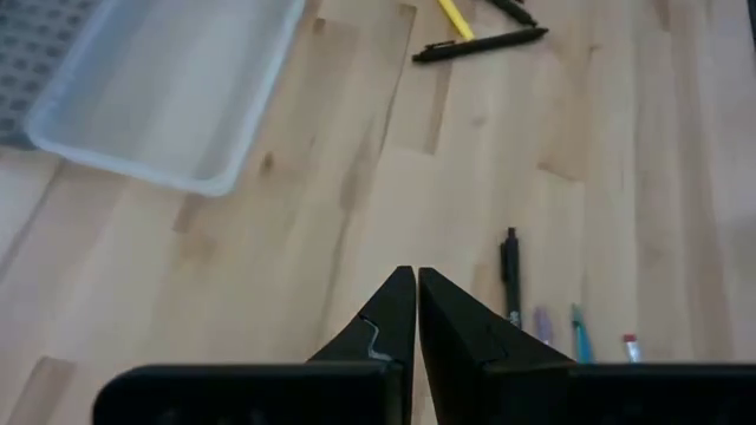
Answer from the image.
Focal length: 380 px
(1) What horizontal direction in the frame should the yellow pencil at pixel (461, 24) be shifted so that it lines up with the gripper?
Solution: left
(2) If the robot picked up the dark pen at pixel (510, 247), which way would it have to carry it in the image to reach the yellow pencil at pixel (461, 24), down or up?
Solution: up
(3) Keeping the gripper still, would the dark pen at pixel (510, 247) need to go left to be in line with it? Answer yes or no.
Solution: yes
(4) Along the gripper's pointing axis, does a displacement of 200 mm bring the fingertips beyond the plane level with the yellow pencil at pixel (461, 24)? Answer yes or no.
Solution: no
